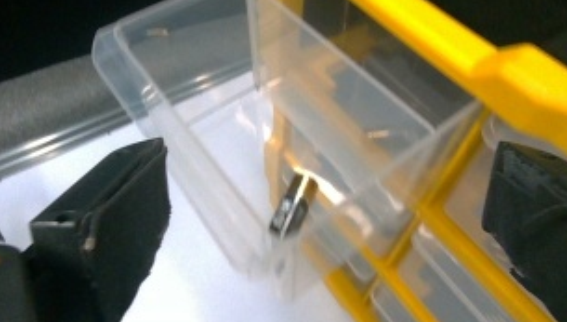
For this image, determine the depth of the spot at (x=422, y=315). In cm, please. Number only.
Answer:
27.1
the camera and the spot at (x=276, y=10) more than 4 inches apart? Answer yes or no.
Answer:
Yes
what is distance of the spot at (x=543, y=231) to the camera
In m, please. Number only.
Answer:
0.077
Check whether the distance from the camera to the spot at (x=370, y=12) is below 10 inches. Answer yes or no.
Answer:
Yes
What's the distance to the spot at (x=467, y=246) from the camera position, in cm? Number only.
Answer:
19.6
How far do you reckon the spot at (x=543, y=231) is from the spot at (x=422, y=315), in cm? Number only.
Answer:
21.8
